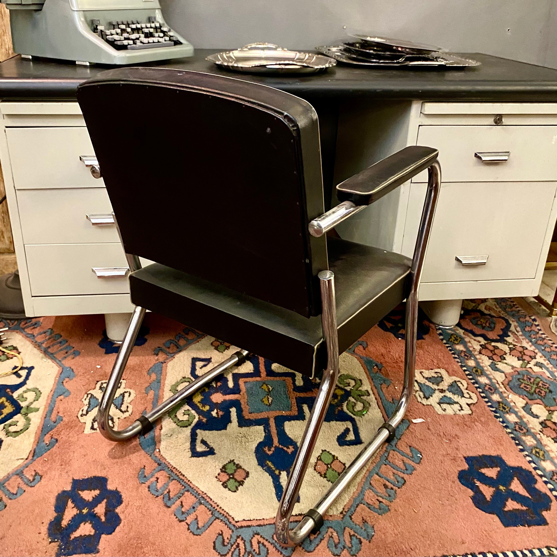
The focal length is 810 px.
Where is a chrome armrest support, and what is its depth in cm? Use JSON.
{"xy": [330, 382], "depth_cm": 152.0}
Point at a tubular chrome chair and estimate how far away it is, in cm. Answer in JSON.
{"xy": [248, 238], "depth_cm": 142.4}
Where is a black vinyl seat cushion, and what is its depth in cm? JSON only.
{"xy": [274, 322], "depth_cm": 152.2}
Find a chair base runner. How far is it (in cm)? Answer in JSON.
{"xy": [165, 405], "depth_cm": 194.0}
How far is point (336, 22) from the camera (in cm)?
237.8
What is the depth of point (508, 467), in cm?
182.3
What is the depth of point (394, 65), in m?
2.07
